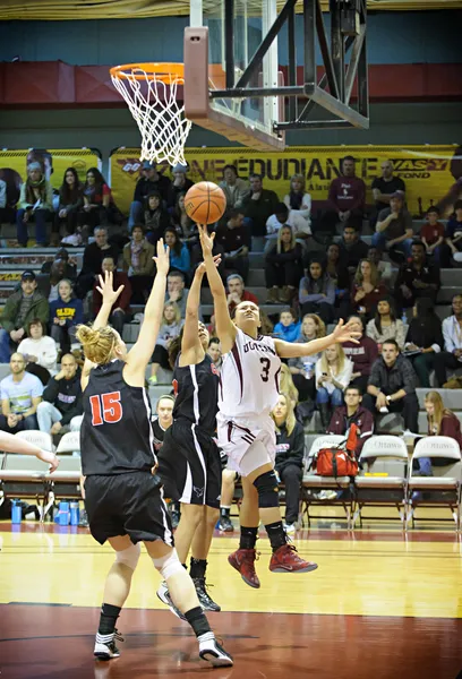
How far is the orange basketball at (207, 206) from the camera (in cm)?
678.9
